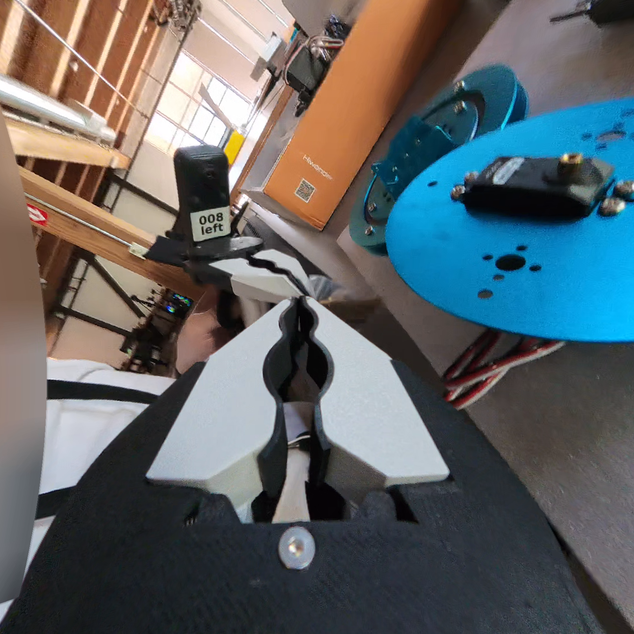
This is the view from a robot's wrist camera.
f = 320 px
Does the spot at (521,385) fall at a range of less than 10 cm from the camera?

no

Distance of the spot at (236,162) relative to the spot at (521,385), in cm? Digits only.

224

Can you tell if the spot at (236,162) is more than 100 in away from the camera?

no

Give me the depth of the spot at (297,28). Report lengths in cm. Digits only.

257

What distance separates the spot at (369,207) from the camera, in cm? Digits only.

23

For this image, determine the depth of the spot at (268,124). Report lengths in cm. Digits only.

133

